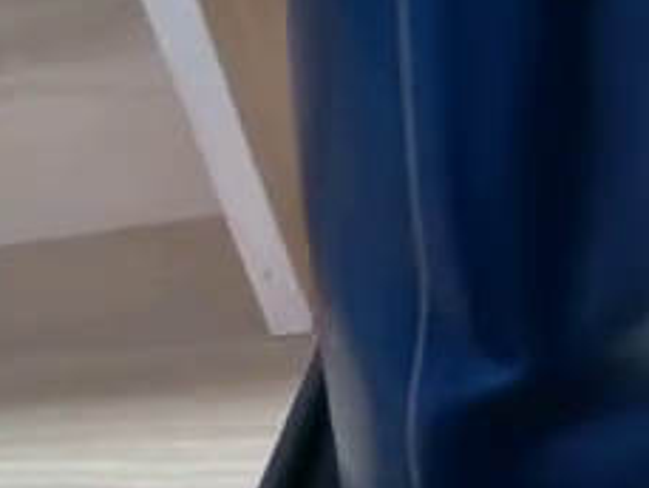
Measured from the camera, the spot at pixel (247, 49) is 32.9 cm away.
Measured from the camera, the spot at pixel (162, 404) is 34.0 cm away.
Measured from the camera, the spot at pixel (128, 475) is 31.4 cm away.
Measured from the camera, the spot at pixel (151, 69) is 42.1 cm away.
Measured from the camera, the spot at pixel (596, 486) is 5.4 cm away.
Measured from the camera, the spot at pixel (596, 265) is 4.8 cm away.
